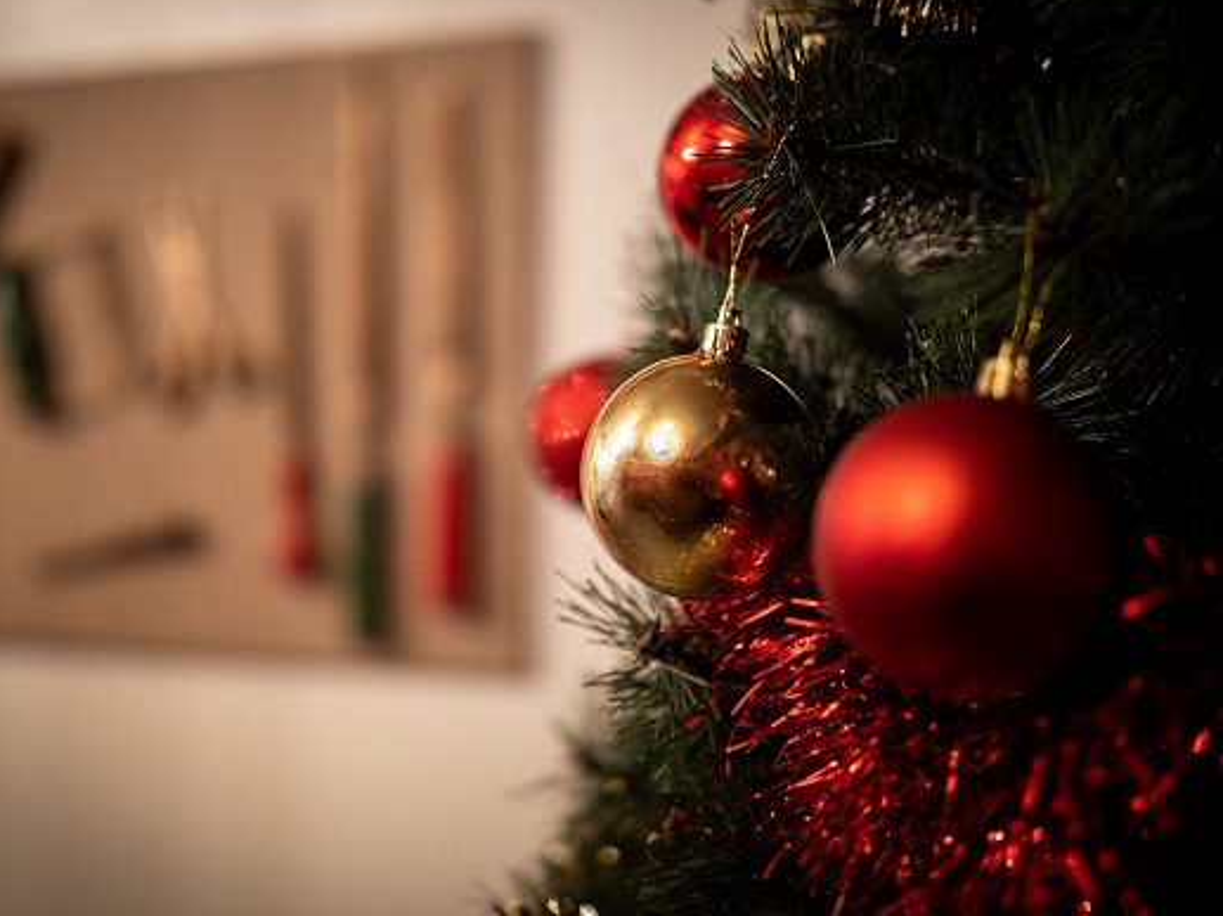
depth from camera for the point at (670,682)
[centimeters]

37.1

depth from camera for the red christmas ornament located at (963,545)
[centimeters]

24.7

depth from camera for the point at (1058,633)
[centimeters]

25.5

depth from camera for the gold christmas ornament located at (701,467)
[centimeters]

31.2

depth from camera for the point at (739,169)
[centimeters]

34.0

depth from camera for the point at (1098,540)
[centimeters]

25.3

